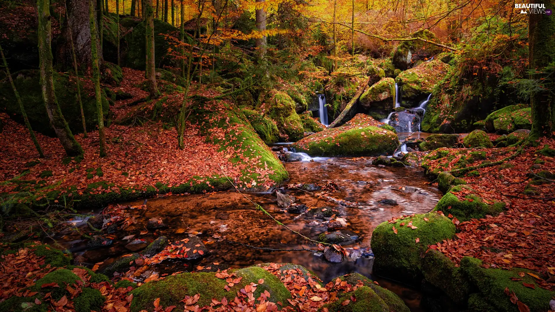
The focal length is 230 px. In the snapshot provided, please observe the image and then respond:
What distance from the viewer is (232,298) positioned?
2.85 meters

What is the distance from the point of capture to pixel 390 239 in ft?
13.9

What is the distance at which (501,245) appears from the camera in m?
3.69

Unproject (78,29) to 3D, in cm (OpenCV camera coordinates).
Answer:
(-976, -622, 1134)

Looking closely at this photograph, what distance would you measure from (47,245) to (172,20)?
19965 mm

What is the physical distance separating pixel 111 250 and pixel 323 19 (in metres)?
18.9

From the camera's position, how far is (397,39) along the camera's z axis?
24.9 ft

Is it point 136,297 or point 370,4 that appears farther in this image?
point 370,4

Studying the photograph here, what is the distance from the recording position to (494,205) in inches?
188

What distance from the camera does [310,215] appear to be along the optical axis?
6.55 meters

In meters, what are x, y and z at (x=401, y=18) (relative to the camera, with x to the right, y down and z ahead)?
(5.34, -5.94, 9.95)

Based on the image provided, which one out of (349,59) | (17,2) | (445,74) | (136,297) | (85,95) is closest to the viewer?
(136,297)

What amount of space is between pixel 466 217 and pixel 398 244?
1.84m

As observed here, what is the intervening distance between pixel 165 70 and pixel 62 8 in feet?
18.1

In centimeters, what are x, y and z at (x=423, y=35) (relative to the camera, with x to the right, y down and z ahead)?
(1238, -1021, 1966)

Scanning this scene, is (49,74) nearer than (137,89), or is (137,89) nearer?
(49,74)

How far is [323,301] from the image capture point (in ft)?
11.1

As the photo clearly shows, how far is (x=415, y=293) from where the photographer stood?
3.83 metres

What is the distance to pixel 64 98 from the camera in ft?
32.5

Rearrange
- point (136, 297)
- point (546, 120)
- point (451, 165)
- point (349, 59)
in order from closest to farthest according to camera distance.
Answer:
point (136, 297)
point (546, 120)
point (451, 165)
point (349, 59)

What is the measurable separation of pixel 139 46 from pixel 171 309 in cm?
1901

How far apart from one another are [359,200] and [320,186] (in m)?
1.66

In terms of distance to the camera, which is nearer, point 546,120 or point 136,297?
point 136,297
